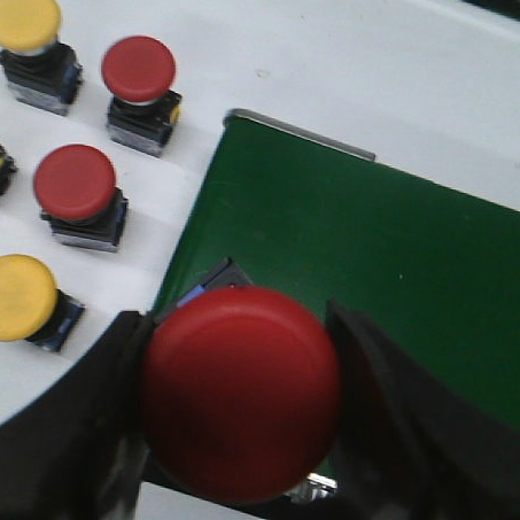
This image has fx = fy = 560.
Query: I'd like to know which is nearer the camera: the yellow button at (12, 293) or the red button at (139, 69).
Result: It's the yellow button.
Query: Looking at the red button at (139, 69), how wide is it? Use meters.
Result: About 0.036 m, judging by the image.
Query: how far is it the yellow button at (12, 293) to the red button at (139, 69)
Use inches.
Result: Somewhere around 4.9 in.
